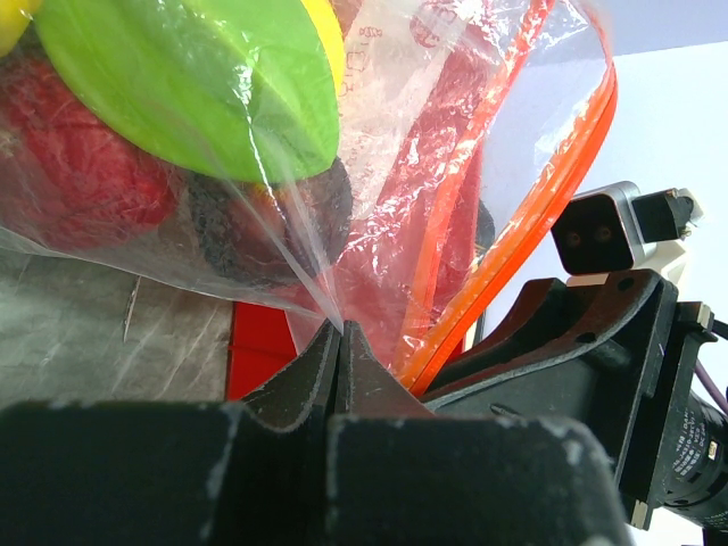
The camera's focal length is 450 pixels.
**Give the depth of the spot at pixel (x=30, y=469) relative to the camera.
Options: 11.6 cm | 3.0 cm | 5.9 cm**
3.0 cm

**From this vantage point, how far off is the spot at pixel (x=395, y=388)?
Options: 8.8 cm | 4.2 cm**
8.8 cm

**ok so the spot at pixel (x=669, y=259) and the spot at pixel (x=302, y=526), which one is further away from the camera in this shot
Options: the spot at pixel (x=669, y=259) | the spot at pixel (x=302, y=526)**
the spot at pixel (x=669, y=259)

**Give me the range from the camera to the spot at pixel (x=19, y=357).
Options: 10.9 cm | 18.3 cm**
18.3 cm

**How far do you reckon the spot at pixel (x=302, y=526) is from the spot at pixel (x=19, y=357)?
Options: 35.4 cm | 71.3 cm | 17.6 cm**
17.6 cm

